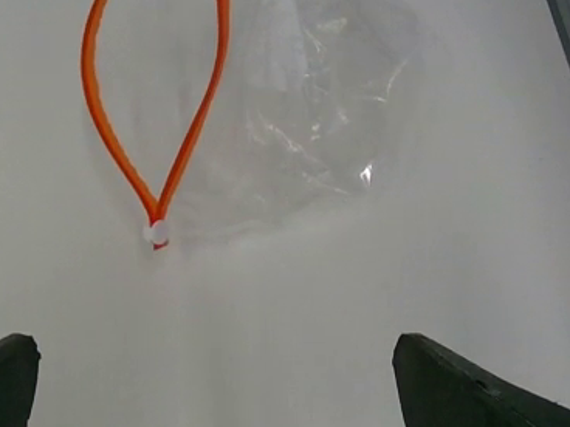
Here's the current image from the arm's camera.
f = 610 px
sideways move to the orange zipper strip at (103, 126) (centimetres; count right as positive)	-9.5
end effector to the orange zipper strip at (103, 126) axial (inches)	12.2
